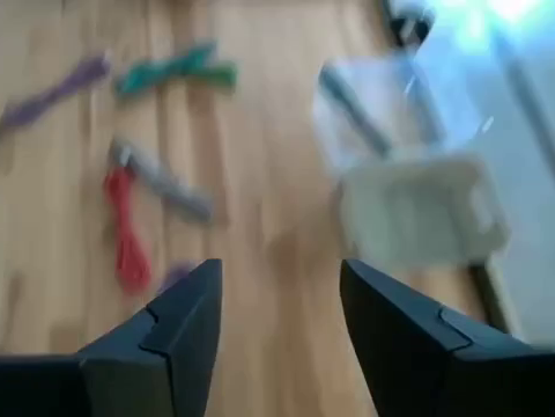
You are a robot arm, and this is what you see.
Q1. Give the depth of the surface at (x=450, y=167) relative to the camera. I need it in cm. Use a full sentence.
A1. Measured from the camera, the surface at (x=450, y=167) is 52.1cm away.

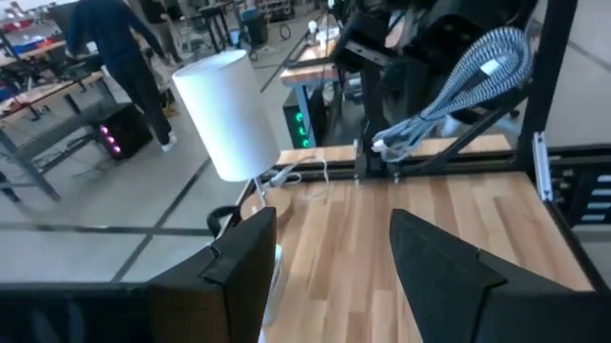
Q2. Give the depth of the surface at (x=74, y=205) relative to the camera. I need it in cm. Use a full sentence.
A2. Measured from the camera, the surface at (x=74, y=205) is 285.8cm away.

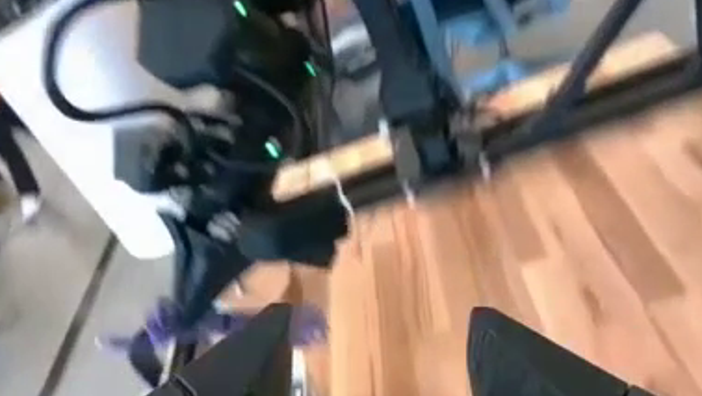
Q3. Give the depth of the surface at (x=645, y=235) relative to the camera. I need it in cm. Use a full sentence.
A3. Measured from the camera, the surface at (x=645, y=235) is 62.9cm away.

